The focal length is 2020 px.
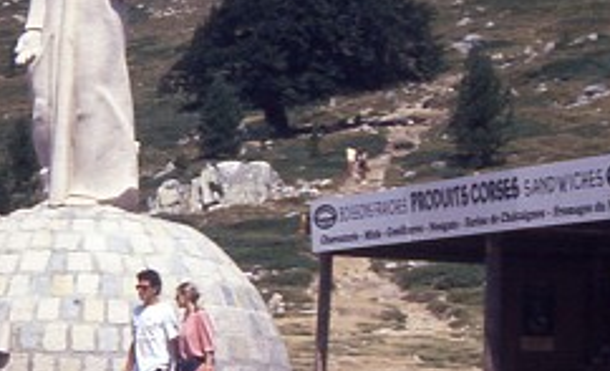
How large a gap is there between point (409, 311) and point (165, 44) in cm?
3514

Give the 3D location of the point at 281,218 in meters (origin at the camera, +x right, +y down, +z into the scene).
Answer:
(-0.57, 0.77, 48.03)

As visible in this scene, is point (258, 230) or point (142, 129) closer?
point (258, 230)

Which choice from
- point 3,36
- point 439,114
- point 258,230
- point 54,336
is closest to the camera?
point 54,336

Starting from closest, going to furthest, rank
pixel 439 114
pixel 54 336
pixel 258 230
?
pixel 54 336 < pixel 258 230 < pixel 439 114

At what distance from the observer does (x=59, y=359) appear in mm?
19631

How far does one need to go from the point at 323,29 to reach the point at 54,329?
151 feet

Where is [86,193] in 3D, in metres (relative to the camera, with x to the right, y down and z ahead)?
(-2.28, 0.08, 21.09)

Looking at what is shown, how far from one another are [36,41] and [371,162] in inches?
1333

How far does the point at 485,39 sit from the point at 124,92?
167 ft

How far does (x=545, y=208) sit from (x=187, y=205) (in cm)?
3532

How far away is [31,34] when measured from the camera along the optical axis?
21.0 m

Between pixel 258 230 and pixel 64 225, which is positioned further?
pixel 258 230

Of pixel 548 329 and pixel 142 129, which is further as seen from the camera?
pixel 142 129

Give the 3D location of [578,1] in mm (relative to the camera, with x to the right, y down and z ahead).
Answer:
(10149, -6845, 75613)

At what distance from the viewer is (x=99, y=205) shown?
21.1m

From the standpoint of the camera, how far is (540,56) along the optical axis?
66.8 meters

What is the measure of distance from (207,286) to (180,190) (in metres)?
30.5

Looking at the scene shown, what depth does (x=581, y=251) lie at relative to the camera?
64.2ft

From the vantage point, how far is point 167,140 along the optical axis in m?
60.7

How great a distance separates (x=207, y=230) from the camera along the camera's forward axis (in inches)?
1831

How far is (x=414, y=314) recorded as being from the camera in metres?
40.2

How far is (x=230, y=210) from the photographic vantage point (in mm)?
49108
